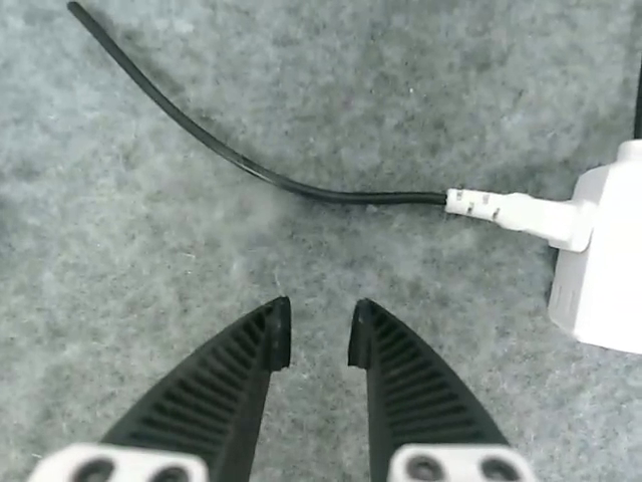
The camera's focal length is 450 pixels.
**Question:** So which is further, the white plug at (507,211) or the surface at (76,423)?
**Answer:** surface at (76,423)

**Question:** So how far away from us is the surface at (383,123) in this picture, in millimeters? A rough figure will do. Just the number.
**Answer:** 139

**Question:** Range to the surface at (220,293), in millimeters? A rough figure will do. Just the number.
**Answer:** 151

